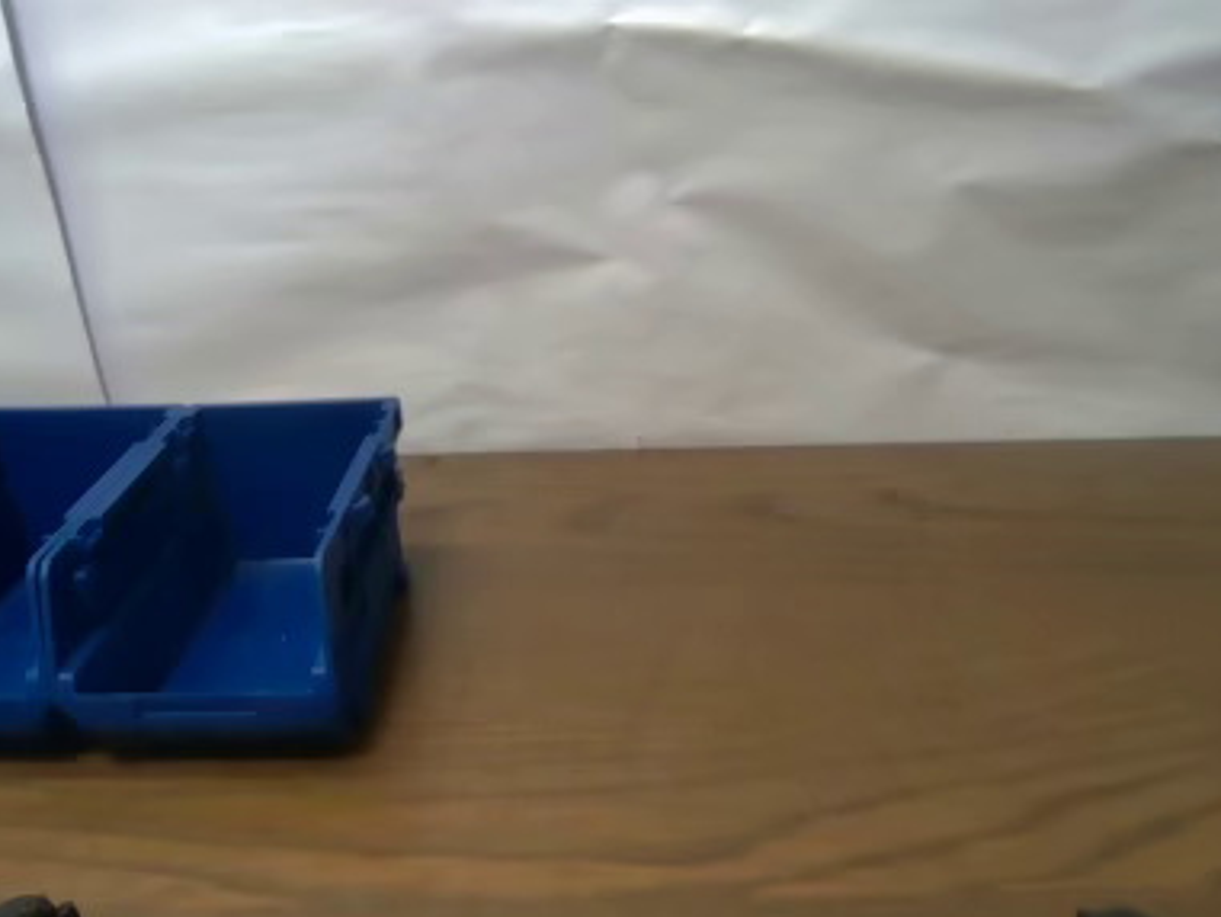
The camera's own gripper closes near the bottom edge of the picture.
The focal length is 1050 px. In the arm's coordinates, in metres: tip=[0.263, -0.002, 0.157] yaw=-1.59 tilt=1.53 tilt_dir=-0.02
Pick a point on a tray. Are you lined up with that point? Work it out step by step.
Tray: at (222, 626)
Spot straight below the gripper: below the picture
Gap right in the picture ≈ -0.168 m
Gap up in the picture ≈ 0.310 m
Picture right, in the arm's axes = (cos(yaw), sin(yaw)) = (cos(-1.59), sin(-1.59)) = (-0.019, -1.000)
Picture up, in the arm's axes = (-sin(yaw), cos(yaw)) = (1.000, -0.019)
Move = gap right * picture right + gap up * picture up = -0.168 * (-0.019, -1.000) + 0.310 * (1.000, -0.019) = (0.313, 0.162) m
Target = tip + move = (0.263, -0.002) + (0.313, 0.162) = (0.576, 0.160) m
Length of the move = sqrt(0.313^2 + 0.162^2) = 0.352 m
Lined up (within 0.02 m)? 0.352 >= 0.02, so no
